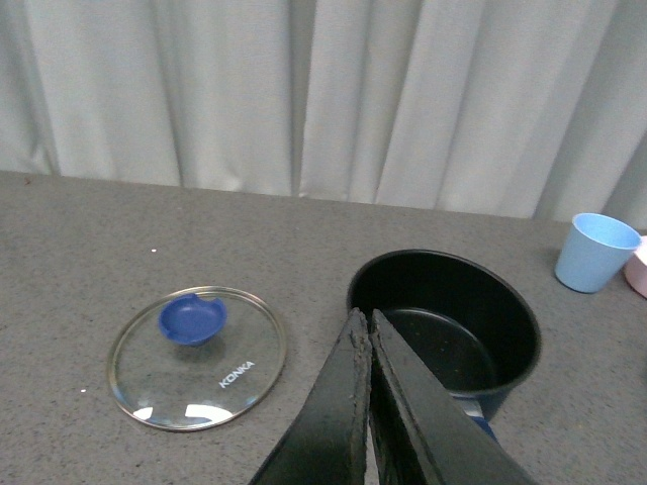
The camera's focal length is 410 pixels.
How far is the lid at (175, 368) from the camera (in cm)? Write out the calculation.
Actual size: about 16.7 cm
Opposite edges: (116, 398), (276, 319)
Size in pixels = sqrt((276 - 116)^2 + (398 - 319)^2) = 178 px
Distance = focal length * actual size / size in pixels = 410 * 16.7 / 178 = 38.5 cm
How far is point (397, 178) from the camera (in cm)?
63.5
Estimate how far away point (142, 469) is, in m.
0.312
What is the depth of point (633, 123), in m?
0.570
